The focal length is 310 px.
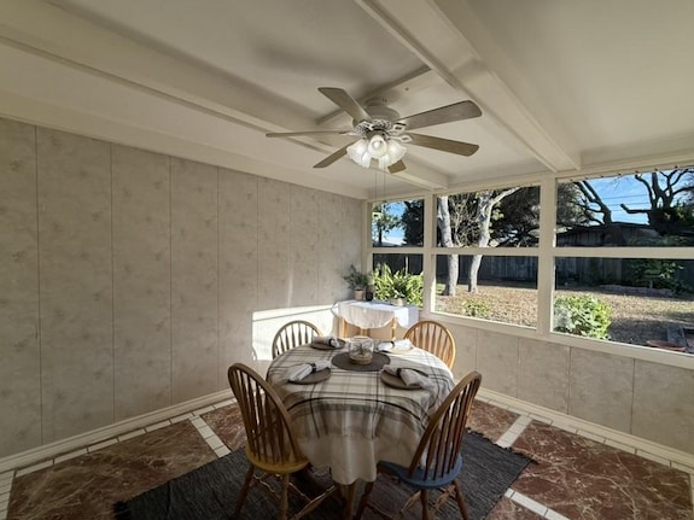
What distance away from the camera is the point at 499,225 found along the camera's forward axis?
133 inches

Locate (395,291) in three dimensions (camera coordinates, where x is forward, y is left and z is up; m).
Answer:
(4.26, -0.67, -0.43)

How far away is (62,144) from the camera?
2.27m

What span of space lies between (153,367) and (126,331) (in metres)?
0.40

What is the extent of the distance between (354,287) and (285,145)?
7.47 feet

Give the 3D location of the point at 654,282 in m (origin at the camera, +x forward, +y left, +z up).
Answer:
(2.47, -2.51, -0.19)

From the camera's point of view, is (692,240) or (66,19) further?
(692,240)

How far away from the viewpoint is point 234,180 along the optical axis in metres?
3.19

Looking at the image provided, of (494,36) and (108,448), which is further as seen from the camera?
(108,448)

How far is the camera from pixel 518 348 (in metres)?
3.12

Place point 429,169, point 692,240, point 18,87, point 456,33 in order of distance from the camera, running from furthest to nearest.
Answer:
1. point 429,169
2. point 692,240
3. point 18,87
4. point 456,33

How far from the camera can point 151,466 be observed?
2187mm

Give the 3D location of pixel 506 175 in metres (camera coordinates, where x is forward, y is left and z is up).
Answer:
(3.24, -1.68, 0.89)

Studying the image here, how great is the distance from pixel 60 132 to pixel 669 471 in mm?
4976

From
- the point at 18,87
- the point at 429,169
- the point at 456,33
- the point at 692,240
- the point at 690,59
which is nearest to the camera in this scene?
the point at 456,33

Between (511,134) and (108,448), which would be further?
(108,448)

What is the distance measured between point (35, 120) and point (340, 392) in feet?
8.84

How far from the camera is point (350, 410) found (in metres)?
1.52

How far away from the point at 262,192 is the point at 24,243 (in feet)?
6.23

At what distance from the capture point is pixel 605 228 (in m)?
2.68

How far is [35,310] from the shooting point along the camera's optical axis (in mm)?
2199

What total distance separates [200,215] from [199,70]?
150 centimetres

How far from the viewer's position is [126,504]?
184 cm
